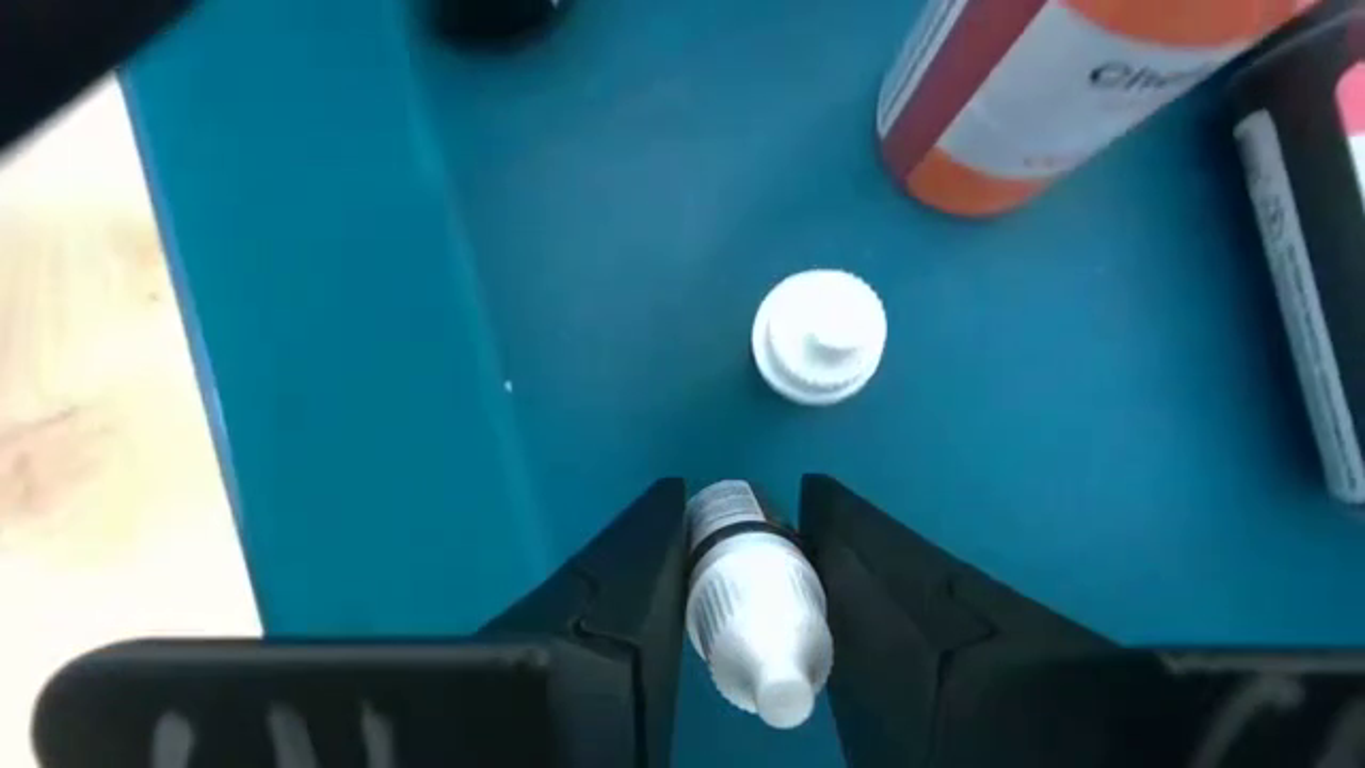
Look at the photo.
How about the small bottle seen at (756, 596), does it exceed 1.1 inches across? Write 1 for yes and 0 for no. 0
Which object lies further away from the lens, the blue tray or the small bottle seen at (756, 596)? The blue tray.
